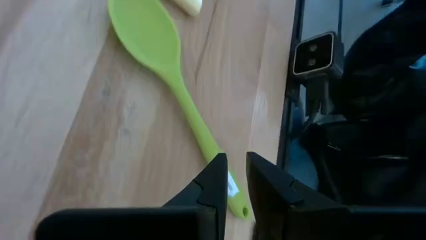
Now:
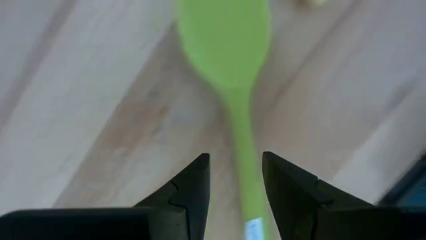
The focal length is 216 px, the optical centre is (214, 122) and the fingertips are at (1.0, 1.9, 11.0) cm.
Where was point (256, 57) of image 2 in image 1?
[175, 46]
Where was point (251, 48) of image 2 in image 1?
[170, 41]
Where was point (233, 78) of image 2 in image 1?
[166, 61]
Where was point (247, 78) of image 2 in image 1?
[175, 60]
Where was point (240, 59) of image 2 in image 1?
[166, 49]
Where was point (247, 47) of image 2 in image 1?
[168, 41]
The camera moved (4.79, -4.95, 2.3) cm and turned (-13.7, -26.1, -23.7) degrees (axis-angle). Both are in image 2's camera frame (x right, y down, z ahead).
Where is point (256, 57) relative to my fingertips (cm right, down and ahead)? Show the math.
In image 1: (175, 46)
Lens distortion: small
Without the rotation = (175, 46) rotated by (13.7, 26.1, 23.7) degrees = (328, -14)
Shift in x = 328 - 256 = 72 px
Pixels from centre = 328 - 214 = 114 px
Depth = (focal length × move right - pixels from centre × move ahead) / shift = (216 × 4.79 - 114 × 2.3) / 72 = (1034.64 - 262.2) / 72 = 772.44 / 72 = 10.7 cm
Right of the camera = (x - centre x) × depth / focal length = (256 - 214) × 10.7 / 216 = 2.1 cm
Down from the camera = (y - centre y) × depth / focal length = (57 - 122) × 10.7 / 216 = -3.2 cm
Offset = (right, down, depth) - fingertips = (2.1, -3.2, 10.7) - (1.0, 1.9, 11.0) = (1.1, -5.1, -0.3) cm
Would closing now pinch that exact spot? no
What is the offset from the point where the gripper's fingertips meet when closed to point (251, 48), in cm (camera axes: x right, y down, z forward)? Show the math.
In image 1: (170, 41)
Lens distortion: small
Without the rotation = (170, 41) rotated by (13.7, 26.1, 23.7) degrees = (325, -22)
Shift in x = 325 - 251 = 74 px
Pixels from centre = 325 - 214 = 111 px
Depth = (focal length × move right - pixels from centre × move ahead) / shift = (216 × 4.79 - 111 × 2.3) / 74 = (1034.64 - 255.3) / 74 = 779.34 / 74 = 10.5 cm
Right of the camera = (x - centre x) × depth / focal length = (251 - 214) × 10.5 / 216 = 1.8 cm
Down from the camera = (y - centre y) × depth / focal length = (48 - 122) × 10.5 / 216 = -3.6 cm
Offset = (right, down, depth) - fingertips = (1.8, -3.6, 10.5) - (1.0, 1.9, 11.0) = (0.8, -5.5, -0.5) cm
Would closing now pinch that exact spot? no
